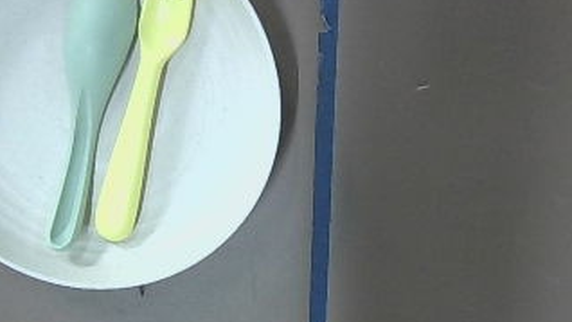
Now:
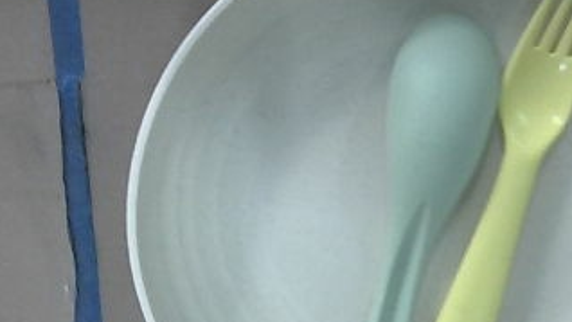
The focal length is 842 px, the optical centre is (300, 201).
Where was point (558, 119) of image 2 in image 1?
[175, 40]
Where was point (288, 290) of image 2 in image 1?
[15, 148]
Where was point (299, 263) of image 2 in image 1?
[22, 130]
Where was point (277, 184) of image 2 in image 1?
[6, 77]
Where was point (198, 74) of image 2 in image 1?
out of view
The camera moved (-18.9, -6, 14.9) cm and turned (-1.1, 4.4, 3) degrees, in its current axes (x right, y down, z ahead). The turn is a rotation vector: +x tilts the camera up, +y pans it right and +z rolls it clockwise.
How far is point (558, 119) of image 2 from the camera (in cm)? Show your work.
Match in image 1: (175, 40)
Lens distortion: small
Corrected for the turn = (175, 40) rotated by (1.1, -4.4, -3) degrees = (99, 29)
Shift in x = 99 - 558 = -459 px
Pixels from centre = 99 - 300 = -201 px
Depth = (focal length * move right - pixels from centre * move ahead) / shift = (842 * (-18.9) - (-201) * 14.9) / (-459) = (-15913.8 - (-2994.9)) / (-459) = -12918.9 / (-459) = 28.1 cm
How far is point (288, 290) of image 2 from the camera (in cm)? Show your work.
Match in image 1: (15, 148)
Lens distortion: small
Corrected for the turn = (15, 148) rotated by (1.1, -4.4, -3) degrees = (-62, 147)
Shift in x = -62 - 288 = -350 px
Pixels from centre = -62 - 300 = -362 px
Depth = (focal length * move right - pixels from centre * move ahead) / shift = (842 * (-18.9) - (-362) * 14.9) / (-350) = (-15913.8 - (-5393.8)) / (-350) = -10520 / (-350) = 30.1 cm
